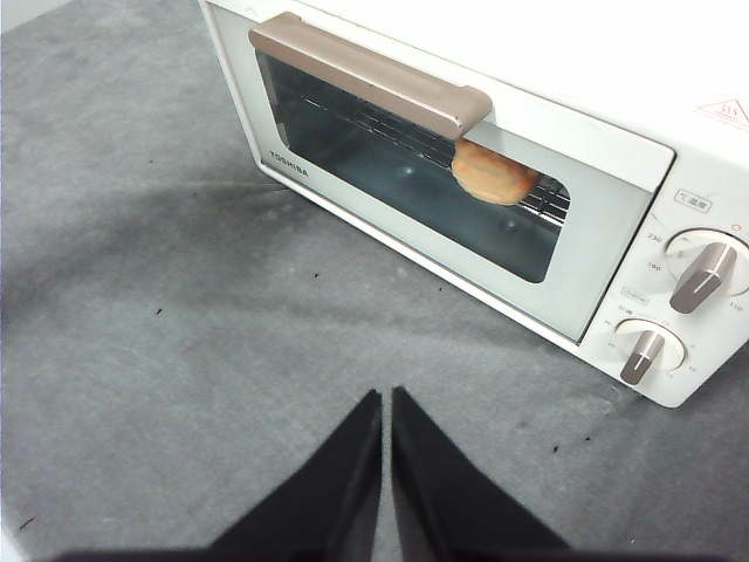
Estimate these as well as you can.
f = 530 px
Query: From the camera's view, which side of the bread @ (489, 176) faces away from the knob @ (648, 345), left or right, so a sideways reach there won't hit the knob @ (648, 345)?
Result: left
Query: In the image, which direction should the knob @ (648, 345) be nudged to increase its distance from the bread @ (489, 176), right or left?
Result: right
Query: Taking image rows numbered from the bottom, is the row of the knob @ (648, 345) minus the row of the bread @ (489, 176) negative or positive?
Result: negative
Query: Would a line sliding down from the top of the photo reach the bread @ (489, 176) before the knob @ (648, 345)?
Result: yes
